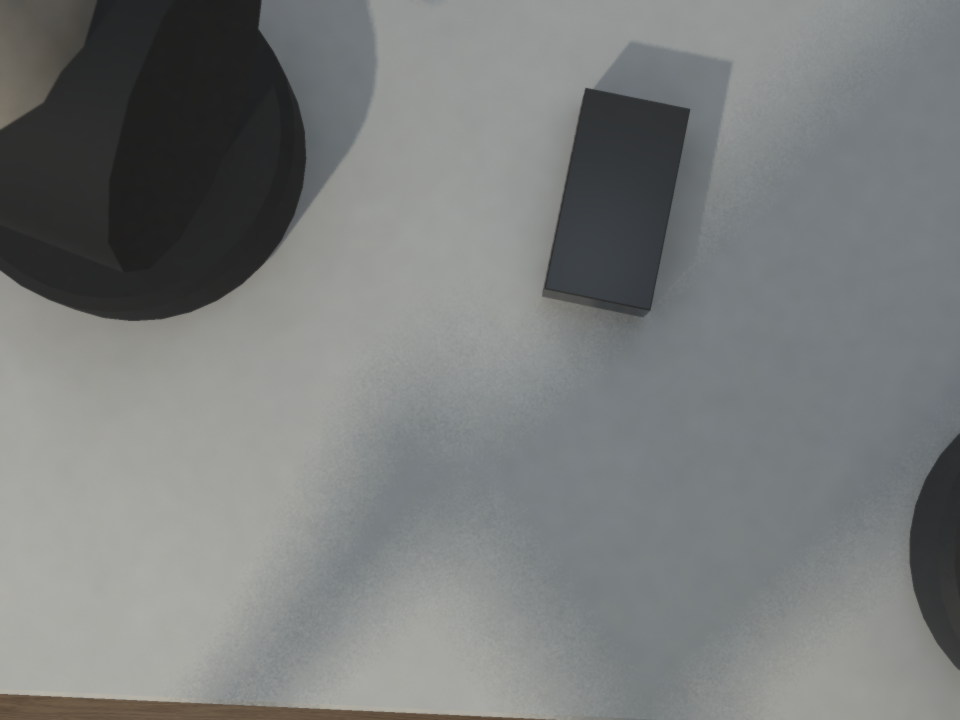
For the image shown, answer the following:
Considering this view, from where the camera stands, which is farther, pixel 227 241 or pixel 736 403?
pixel 736 403

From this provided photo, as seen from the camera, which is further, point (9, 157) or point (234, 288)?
point (234, 288)

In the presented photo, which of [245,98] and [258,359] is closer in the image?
[245,98]

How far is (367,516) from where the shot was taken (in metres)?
0.44

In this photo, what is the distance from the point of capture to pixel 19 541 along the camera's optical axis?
43.9 cm

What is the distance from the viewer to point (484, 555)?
1.437 feet

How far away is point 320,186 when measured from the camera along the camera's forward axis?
449 millimetres

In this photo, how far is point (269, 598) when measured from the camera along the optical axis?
0.44 m

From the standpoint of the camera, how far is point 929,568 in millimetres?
414

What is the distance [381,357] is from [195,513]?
8.4cm

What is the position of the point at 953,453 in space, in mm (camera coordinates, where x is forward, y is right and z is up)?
(425, 159, -31)

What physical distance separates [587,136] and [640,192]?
26mm

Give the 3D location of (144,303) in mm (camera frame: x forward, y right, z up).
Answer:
(413, -110, 18)

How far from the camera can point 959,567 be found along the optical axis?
1.321 ft

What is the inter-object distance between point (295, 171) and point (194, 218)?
0.04m

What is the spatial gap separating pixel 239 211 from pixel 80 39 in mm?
133

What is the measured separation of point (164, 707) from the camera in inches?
49.12

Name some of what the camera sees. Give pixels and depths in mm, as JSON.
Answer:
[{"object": "block", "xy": [616, 203], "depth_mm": 427}]
